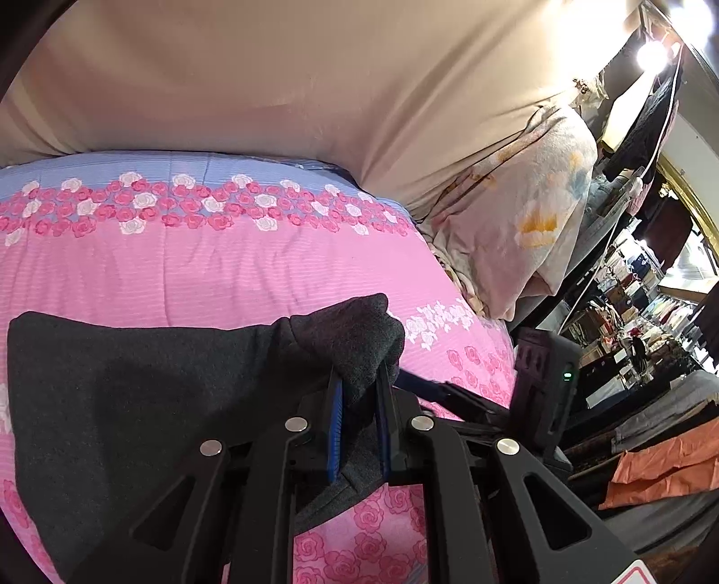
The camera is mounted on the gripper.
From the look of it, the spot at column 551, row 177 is 0.488 m from the camera.
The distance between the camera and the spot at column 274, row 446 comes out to 0.065 m.
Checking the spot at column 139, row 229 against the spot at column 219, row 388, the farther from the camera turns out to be the spot at column 139, row 229.
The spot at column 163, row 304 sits 0.221 m from the camera.
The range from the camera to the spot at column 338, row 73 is 0.326 m.
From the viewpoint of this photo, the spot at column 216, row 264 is 0.290 m away.
